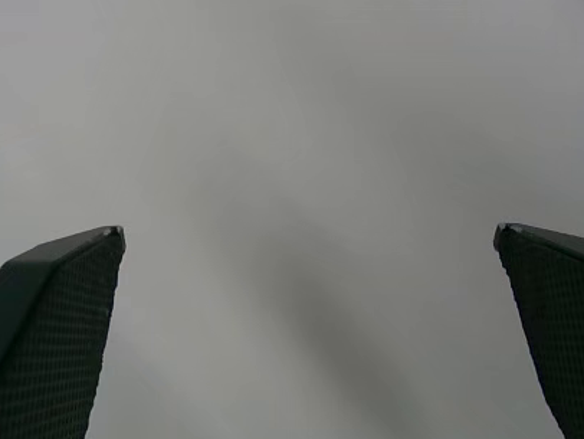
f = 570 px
distance camera the spot at pixel (327,196)
Roughly is fine. Reply in plain English.
=> From where the picture was taken, the spot at pixel (327,196) is about 17 cm away.
How much distance separates the camera from the spot at pixel (255,173)? Roughly is fine. Reply in plain English.
=> The distance between the lens and the spot at pixel (255,173) is 18 cm.
From the camera's viewpoint, is the spot at pixel (210,374) closer in than the spot at pixel (518,233)?
=> nope
Which one is closer to the lens, the spot at pixel (282,288) or the spot at pixel (45,254), in this image? Reply in plain English.
=> Between the spot at pixel (282,288) and the spot at pixel (45,254), the one more in the foreground is the spot at pixel (45,254).
how far is the spot at pixel (255,173) from the spot at pixel (518,233) in real life
Roughly is fine. Reply in plain English.
=> Going straight from the spot at pixel (518,233) to the spot at pixel (255,173) covers 10 cm.
Compute the depth of the spot at pixel (367,215) in camera coordinates. Roughly is fine. Reply in plain English.
=> Looking through the camera, the spot at pixel (367,215) is about 17 cm away.
what's the real distance the spot at pixel (367,215) to the spot at pixel (210,374)
Roughly is fine. Reply in plain English.
=> The distance from the spot at pixel (367,215) to the spot at pixel (210,374) is 7 cm.
Measure the straight-line distance from the spot at pixel (45,254) to the spot at pixel (282,288). Roughly is fine. Reply in plain English.
=> Taking depth into account, the spot at pixel (45,254) and the spot at pixel (282,288) are 10 cm apart.
